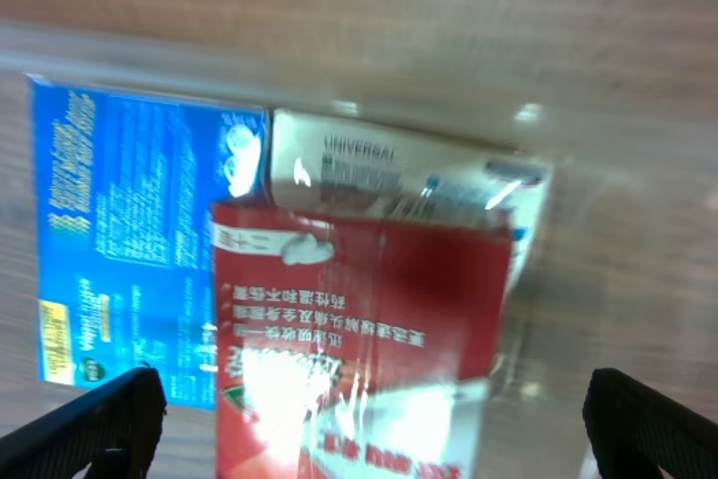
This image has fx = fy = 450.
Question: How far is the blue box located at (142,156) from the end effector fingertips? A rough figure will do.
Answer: 10cm

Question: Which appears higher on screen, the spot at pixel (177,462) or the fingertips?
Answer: the fingertips

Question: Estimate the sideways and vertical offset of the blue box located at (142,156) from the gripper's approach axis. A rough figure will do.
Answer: 7cm left, 3cm up

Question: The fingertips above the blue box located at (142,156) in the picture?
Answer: no

